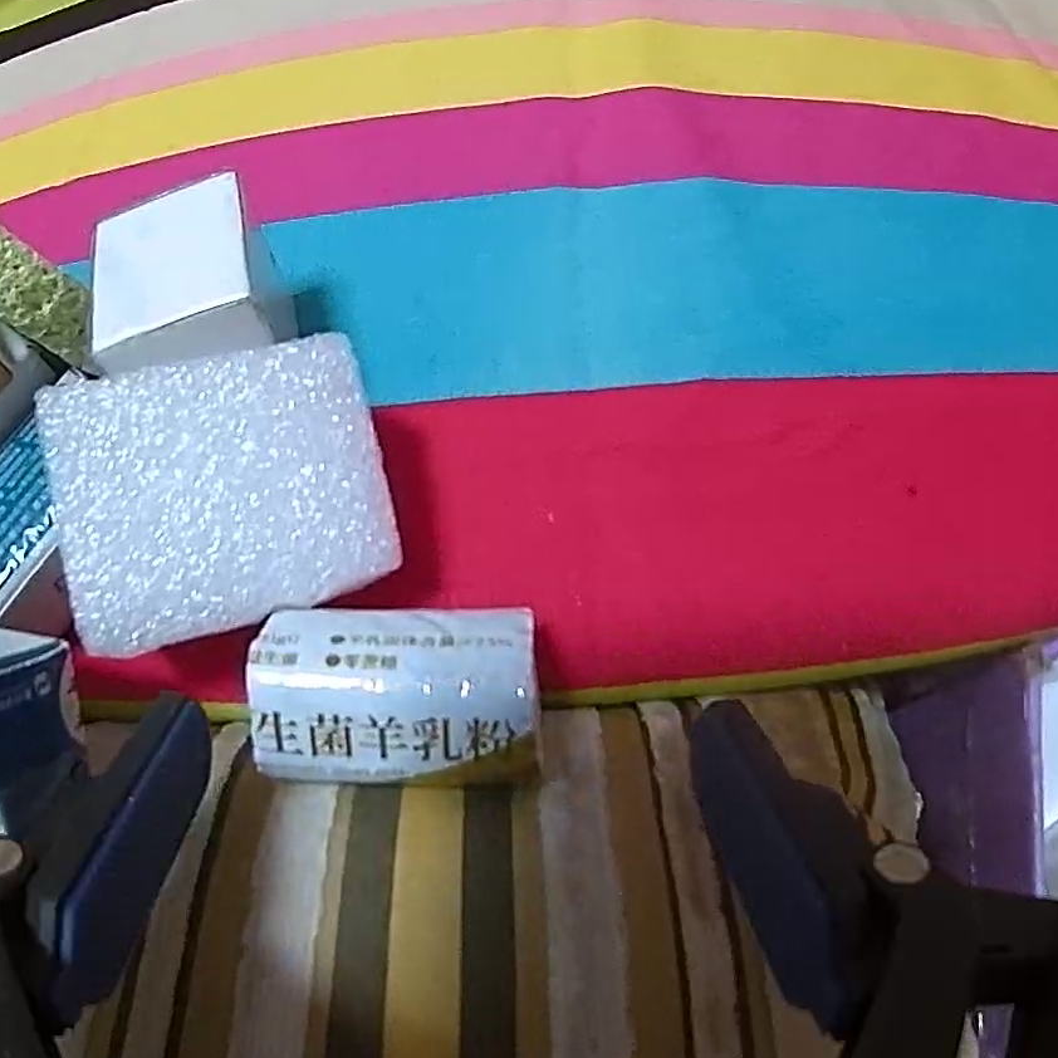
(1) In a mirrored, selfie-style preview of this shot, which way from the goat milk powder pack is the white foam block at (216, 507): right or left?
Solution: right
(2) In the camera image, the goat milk powder pack is present on which side of the white foam block at (216, 507): left or right?
Solution: right
(3) Suppose a sheet of paper hides the photo's right half. Would most of the purple-edged tray at (983, 783) be hidden?
Solution: yes
(4) Gust hitting the purple-edged tray at (983, 783) on its outward-facing side: would it move right or left in the photo?
Solution: left
(5) In a top-to-bottom list of what's in the photo, would the white foam block at (216, 507) be placed after the goat milk powder pack?
Solution: no
